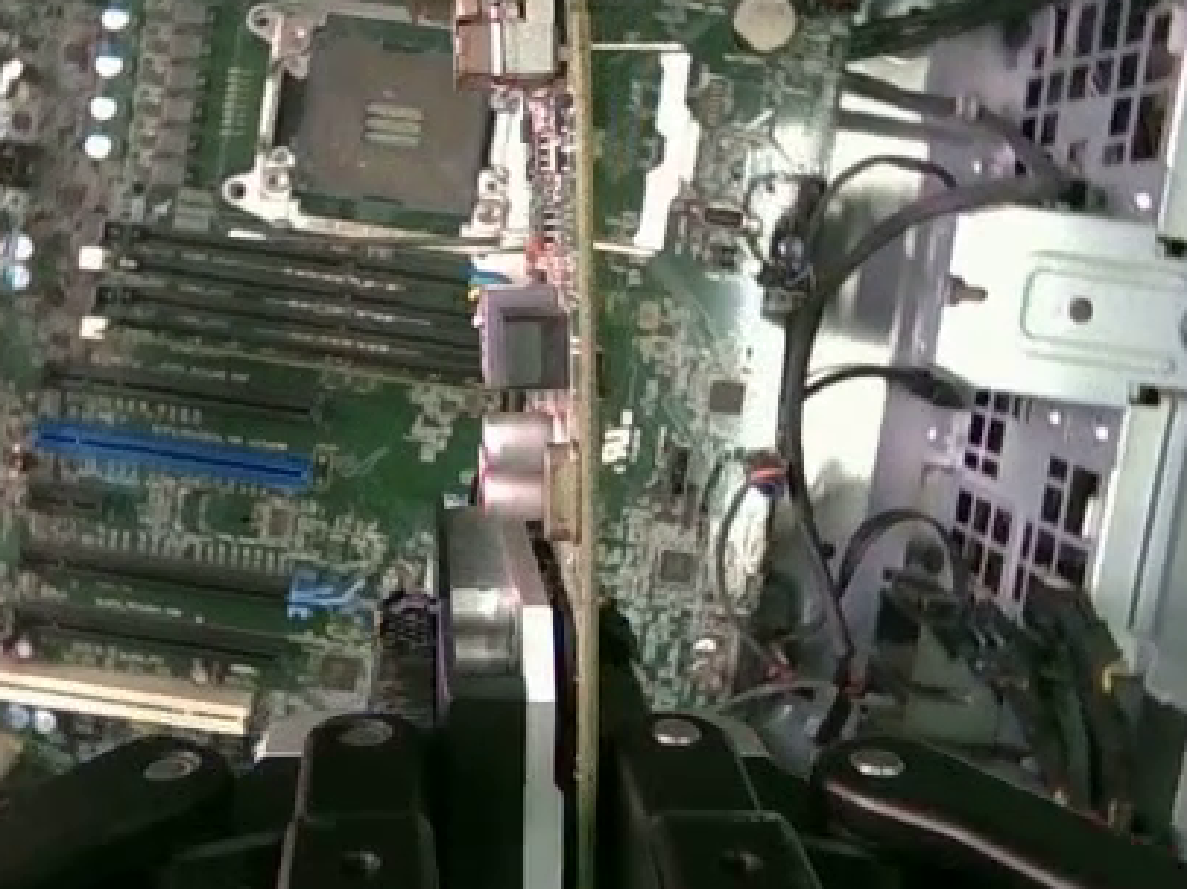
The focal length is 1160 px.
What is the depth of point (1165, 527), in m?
0.301
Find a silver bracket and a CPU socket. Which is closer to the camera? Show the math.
Silver bracket: at (1080, 311), depth ≈ 29.7 cm
CPU socket: at (378, 150), depth ≈ 37.2 cm
Compare the depths: 29.7 < 37.2
Closer to the camera: silver bracket
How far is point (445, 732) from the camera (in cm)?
11.3
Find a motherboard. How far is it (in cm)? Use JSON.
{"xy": [229, 212], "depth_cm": 37.4}
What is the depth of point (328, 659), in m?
0.381
